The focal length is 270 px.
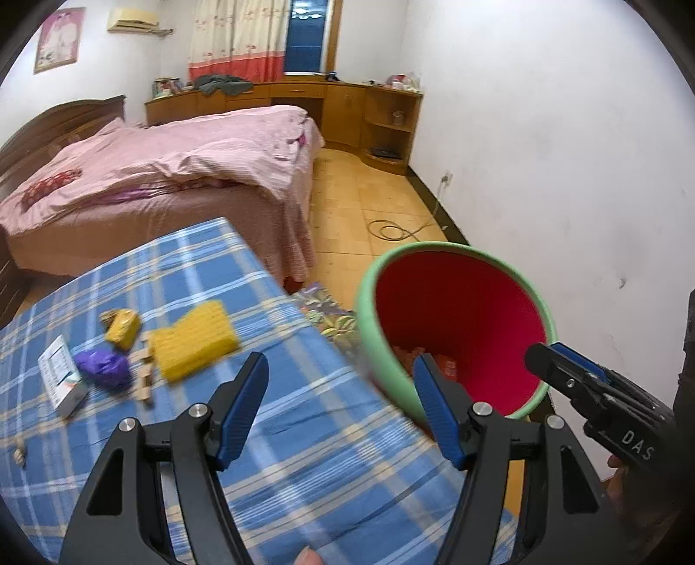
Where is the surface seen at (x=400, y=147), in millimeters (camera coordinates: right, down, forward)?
(547, -1367, 2328)

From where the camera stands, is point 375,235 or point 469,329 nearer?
point 469,329

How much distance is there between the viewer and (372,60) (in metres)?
2.324

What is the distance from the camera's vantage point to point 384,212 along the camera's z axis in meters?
1.679

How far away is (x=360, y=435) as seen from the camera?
0.177m

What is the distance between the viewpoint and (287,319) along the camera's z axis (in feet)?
0.830

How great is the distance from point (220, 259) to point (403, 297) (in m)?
0.253

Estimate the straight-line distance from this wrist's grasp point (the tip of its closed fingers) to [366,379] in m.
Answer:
0.095

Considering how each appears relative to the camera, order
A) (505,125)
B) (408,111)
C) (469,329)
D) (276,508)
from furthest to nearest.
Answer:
(408,111), (505,125), (469,329), (276,508)

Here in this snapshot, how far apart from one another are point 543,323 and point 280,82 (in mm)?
3126

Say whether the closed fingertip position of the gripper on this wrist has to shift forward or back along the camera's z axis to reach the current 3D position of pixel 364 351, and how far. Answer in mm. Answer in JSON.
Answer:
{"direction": "forward", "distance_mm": 90}

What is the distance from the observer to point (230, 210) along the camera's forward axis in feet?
2.336

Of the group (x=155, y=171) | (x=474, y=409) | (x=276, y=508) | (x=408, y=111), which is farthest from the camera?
(x=408, y=111)

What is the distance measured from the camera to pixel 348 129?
2.498 meters

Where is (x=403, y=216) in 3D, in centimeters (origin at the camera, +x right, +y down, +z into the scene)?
(38.4, -45.9, 166.2)

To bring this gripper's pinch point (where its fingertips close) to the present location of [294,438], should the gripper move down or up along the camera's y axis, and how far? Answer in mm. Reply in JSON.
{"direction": "down", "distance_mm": 75}

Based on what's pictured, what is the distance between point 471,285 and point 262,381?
0.336 metres

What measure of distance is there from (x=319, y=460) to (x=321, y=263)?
1092mm

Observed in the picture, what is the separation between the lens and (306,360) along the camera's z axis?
0.730 ft

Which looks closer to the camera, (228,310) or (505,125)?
(228,310)

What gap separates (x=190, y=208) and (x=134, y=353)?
0.629 meters

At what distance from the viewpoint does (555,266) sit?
2.289 ft

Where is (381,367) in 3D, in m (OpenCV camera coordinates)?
(0.030, 0.064, 0.208)

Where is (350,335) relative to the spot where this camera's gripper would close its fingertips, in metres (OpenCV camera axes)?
(0.012, 0.059, 0.390)

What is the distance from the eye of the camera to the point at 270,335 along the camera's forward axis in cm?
23.8

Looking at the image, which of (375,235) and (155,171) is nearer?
(155,171)

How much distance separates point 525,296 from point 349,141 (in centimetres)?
279.2
